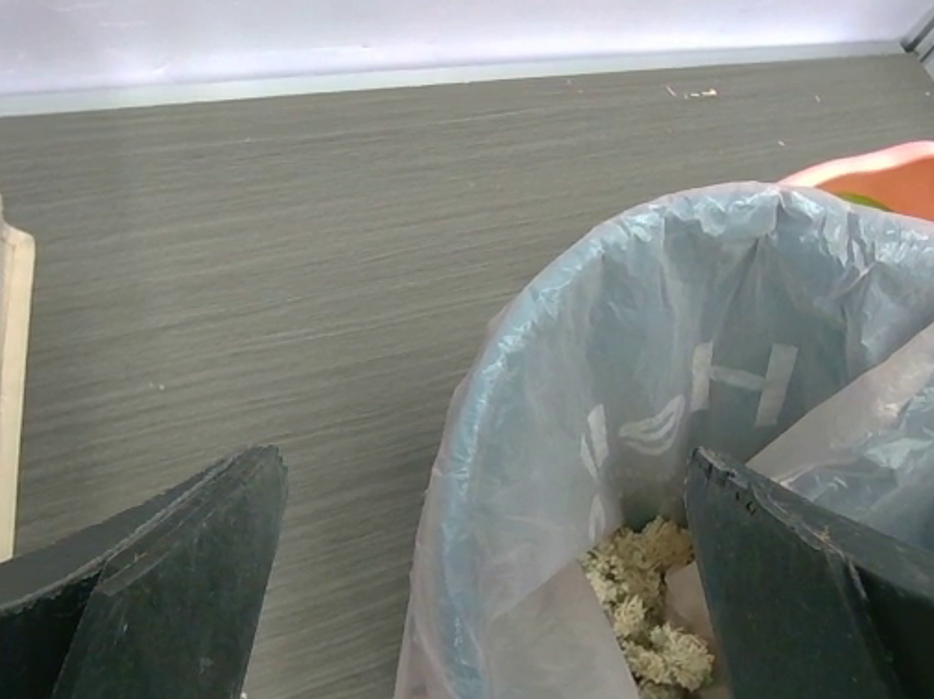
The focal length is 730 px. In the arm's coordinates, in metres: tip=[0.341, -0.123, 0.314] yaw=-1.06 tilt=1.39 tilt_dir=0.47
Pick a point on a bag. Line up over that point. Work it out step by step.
Bag: pixel (722, 308)
Where the gripper would land: (471, 487)
Offset right in the picture ≈ 0.097 m
Offset up in the picture ≈ 0.088 m
Picture right, in the arm's axes = (cos(yaw), sin(yaw)) = (cos(-1.06), sin(-1.06)) = (0.489, -0.872)
Picture up, in the arm's axes = (-sin(yaw), cos(yaw)) = (0.872, 0.489)
Move = offset right · picture right + offset up · picture up = 0.097 · (0.489, -0.872) + 0.088 · (0.872, 0.489) = (0.124, -0.042) m
Goal = tip + move = (0.341, -0.123) + (0.124, -0.042) = (0.465, -0.165) m
Length of the move = √(0.124² + (-0.042)²) = 0.131 m
Lined up before the move (within 0.02 m)? 0.131 ≥ 0.02, so no
